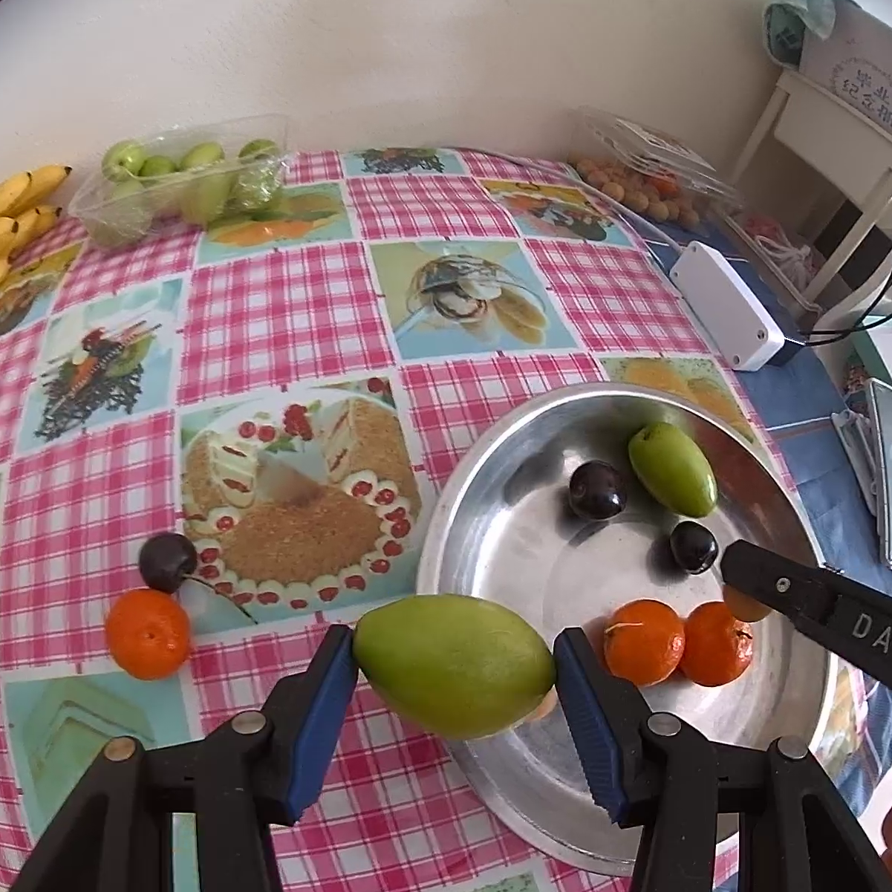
A point one quarter of the way from the large green mango-shaped fruit near (454, 676) toward the dark plum lies on which side of the large green mango-shaped fruit near (454, 676), left or right? -> left
Which of the large green mango-shaped fruit near (454, 676) or the dark plum would a right-to-left scan of the image pass over first? -> the large green mango-shaped fruit
Flicking between left and right images of a stereo camera here, which would appear to jump more: the dark plum or the large green mango-shaped fruit near (454, 676)? -> the large green mango-shaped fruit
